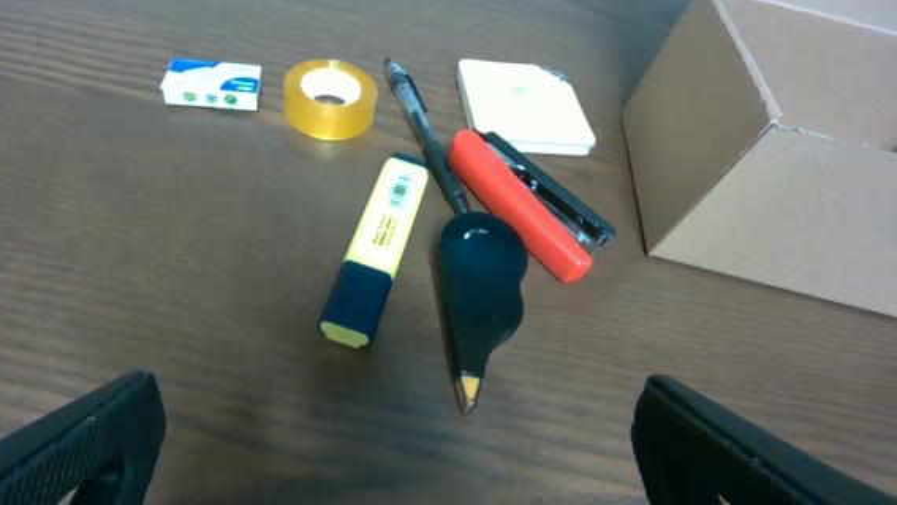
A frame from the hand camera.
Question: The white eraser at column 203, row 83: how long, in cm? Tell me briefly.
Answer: The longest measurement of the white eraser at column 203, row 83 is around 5.3 centimeters.

